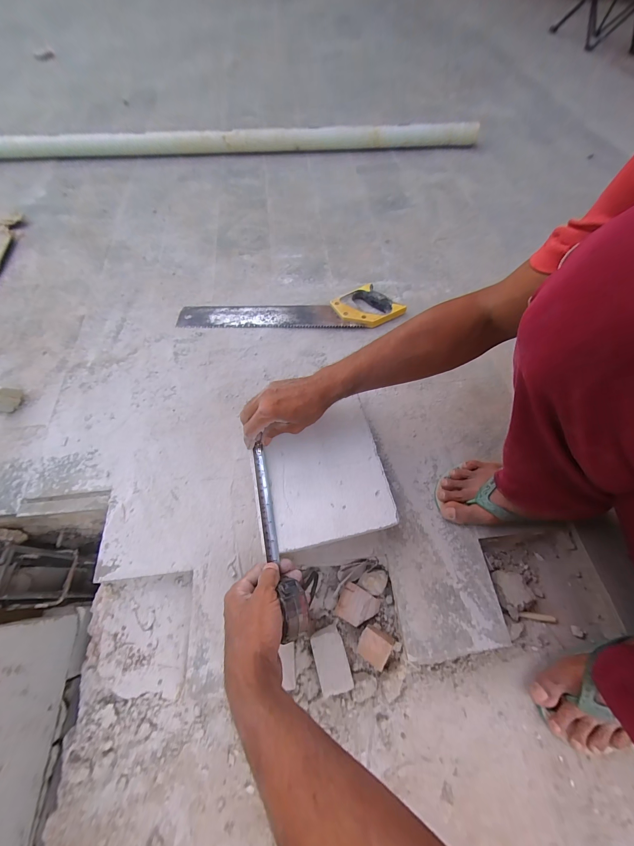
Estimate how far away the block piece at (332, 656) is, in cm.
43.9
